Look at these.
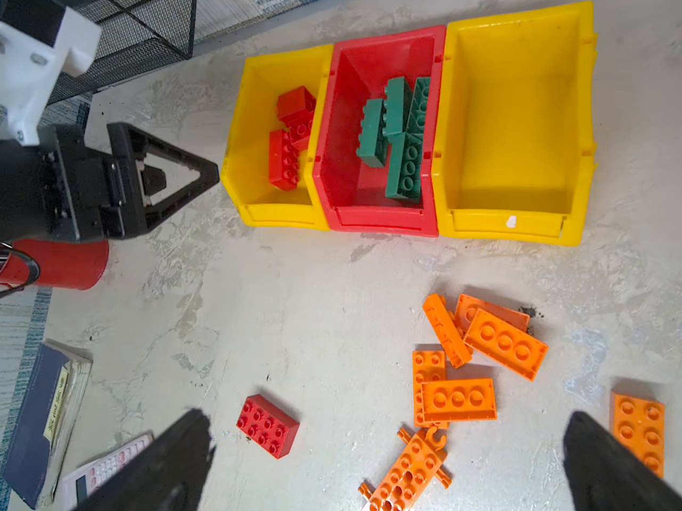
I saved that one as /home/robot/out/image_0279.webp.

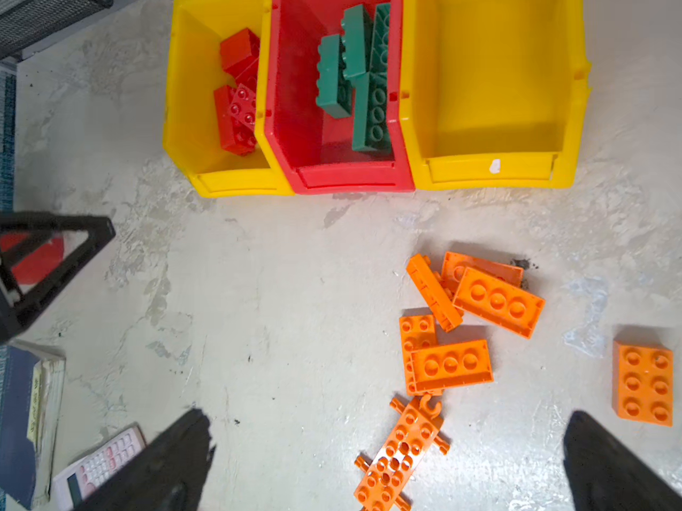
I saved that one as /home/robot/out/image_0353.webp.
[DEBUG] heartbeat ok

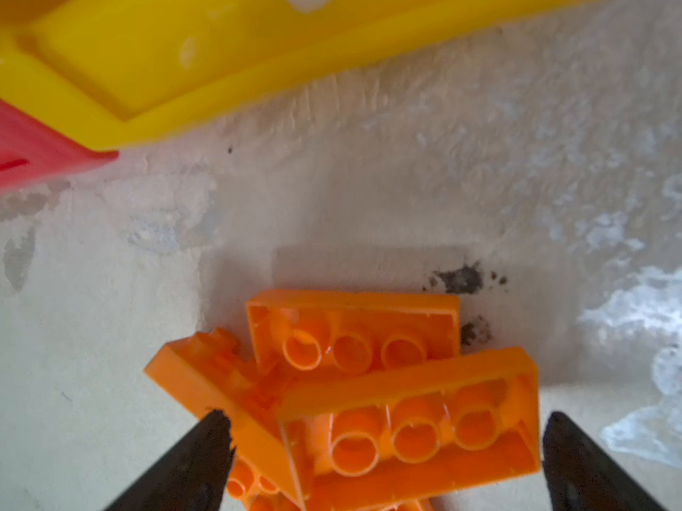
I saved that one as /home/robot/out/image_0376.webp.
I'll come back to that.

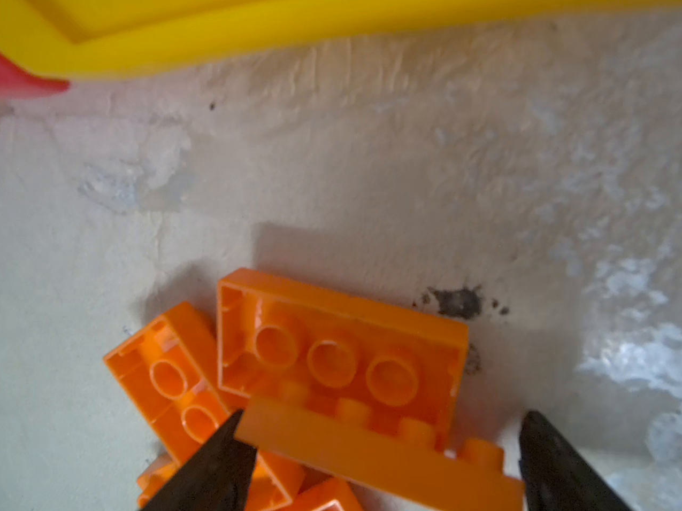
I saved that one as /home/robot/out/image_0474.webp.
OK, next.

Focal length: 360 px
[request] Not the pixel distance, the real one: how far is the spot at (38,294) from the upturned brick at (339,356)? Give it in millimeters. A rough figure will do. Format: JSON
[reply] {"estimate_mm": 120}
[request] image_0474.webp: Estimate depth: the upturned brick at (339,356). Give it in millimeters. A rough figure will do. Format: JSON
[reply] {"estimate_mm": 96}
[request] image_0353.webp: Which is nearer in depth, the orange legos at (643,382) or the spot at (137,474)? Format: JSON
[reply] {"estimate": "spot at (137,474)"}
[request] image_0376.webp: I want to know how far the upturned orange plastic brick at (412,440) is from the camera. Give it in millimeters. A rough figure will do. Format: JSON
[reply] {"estimate_mm": 95}
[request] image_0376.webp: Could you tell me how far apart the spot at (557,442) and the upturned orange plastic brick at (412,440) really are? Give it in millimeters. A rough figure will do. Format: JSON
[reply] {"estimate_mm": 35}
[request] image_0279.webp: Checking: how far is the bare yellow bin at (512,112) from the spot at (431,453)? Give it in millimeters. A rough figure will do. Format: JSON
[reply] {"estimate_mm": 315}
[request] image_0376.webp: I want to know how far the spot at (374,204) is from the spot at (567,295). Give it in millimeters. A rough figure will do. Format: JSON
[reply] {"estimate_mm": 59}
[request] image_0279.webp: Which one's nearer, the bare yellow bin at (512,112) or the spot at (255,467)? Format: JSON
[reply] {"estimate": "bare yellow bin at (512,112)"}
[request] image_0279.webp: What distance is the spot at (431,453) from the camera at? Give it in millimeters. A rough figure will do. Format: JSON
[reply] {"estimate_mm": 319}
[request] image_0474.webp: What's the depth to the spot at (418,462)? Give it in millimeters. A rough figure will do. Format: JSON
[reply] {"estimate_mm": 79}
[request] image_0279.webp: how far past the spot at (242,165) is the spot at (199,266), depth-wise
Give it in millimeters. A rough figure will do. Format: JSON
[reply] {"estimate_mm": 92}
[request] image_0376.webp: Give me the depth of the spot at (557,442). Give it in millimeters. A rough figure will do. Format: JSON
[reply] {"estimate_mm": 84}
